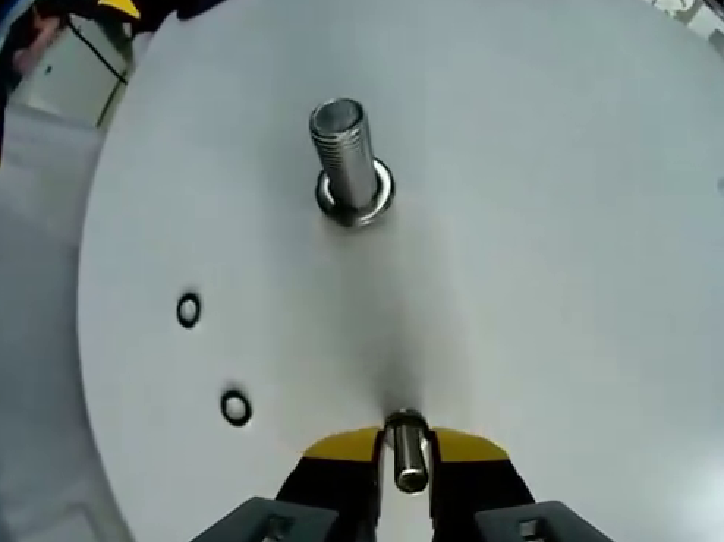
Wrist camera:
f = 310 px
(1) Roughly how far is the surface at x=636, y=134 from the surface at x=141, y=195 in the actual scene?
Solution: 36.3cm
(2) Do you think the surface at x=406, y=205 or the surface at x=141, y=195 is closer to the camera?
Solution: The surface at x=406, y=205
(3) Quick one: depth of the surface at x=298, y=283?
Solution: 14.7cm
